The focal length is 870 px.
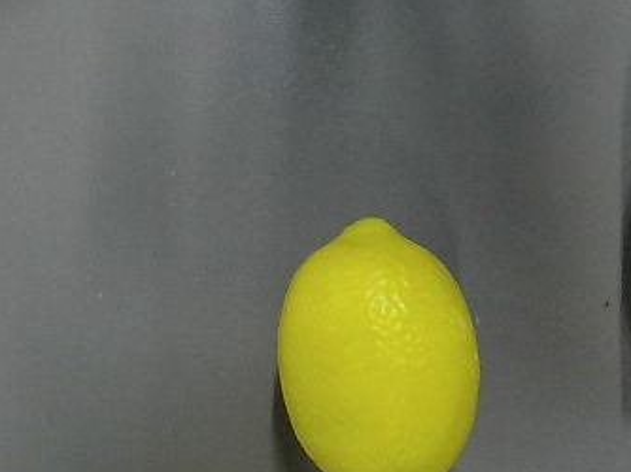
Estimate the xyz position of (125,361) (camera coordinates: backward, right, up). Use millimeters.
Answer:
(-326, -71, -48)

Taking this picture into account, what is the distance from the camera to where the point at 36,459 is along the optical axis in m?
0.321

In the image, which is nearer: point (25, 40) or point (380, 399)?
point (380, 399)

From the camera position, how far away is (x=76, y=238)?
0.330 meters

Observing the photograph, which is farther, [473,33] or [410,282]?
[473,33]

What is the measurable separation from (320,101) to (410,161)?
0.136 feet

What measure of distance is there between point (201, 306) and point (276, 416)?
49 millimetres

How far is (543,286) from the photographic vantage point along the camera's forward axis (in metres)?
0.333

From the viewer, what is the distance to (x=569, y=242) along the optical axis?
1.100 feet

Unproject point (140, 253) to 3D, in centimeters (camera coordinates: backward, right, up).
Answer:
(-33.0, -6.7, -0.7)

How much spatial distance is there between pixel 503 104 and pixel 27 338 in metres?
0.202

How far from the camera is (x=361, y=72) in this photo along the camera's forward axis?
34.0 cm

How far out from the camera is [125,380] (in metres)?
0.325

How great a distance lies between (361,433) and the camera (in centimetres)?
26.7

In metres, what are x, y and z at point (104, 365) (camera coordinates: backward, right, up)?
(-0.325, -0.079, -0.049)

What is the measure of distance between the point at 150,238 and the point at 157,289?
2.0 cm

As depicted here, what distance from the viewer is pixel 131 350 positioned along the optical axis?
12.84 inches

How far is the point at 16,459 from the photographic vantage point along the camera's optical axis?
0.321 meters

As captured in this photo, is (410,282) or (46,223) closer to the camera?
(410,282)

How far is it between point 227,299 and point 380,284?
78mm

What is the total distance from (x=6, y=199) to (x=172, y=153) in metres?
0.068
